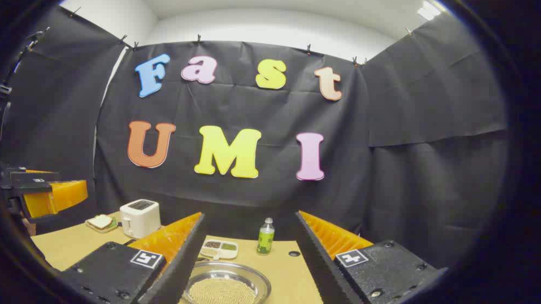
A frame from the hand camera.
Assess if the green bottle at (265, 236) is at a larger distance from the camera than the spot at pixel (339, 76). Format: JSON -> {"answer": false}
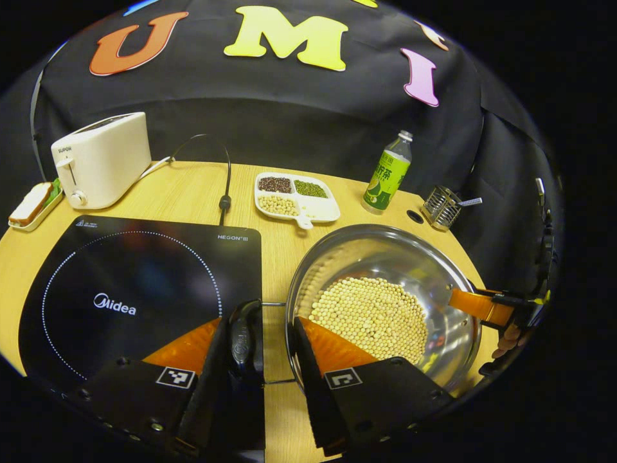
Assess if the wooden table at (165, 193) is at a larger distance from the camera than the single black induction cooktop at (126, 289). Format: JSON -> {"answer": true}
